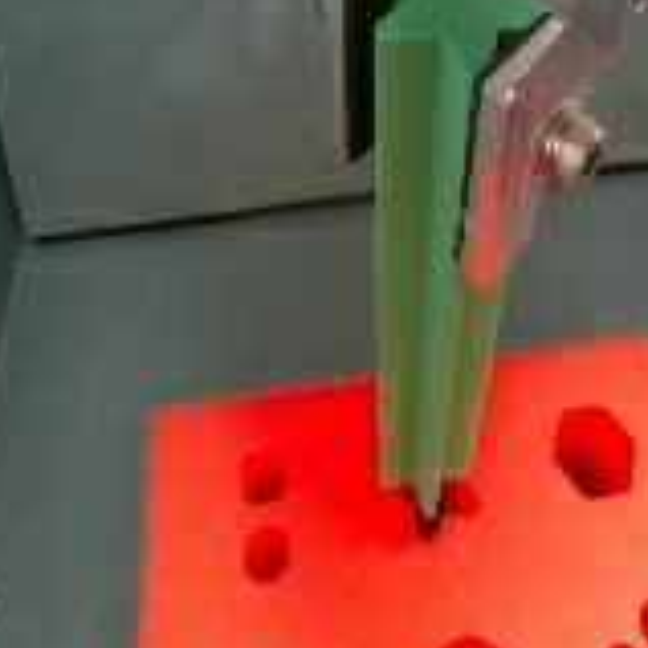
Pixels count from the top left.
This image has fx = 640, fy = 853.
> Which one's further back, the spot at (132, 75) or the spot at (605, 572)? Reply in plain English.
Between the spot at (132, 75) and the spot at (605, 572), the object deeper in the scene is the spot at (132, 75).
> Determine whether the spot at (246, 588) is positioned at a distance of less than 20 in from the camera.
yes
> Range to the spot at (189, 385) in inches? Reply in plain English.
Along the camera's viewing axis, the spot at (189, 385) is 13.8 in out.
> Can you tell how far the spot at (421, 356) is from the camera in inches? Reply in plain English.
From the viewpoint of this photo, the spot at (421, 356) is 6.8 in away.
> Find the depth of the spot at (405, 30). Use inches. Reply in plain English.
The camera sees the spot at (405, 30) at a depth of 4.7 in.
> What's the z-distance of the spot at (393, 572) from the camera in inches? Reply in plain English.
Measured from the camera, the spot at (393, 572) is 9.6 in away.
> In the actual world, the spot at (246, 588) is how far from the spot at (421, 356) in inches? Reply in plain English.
A straight line from the spot at (246, 588) to the spot at (421, 356) would be 4.6 in long.
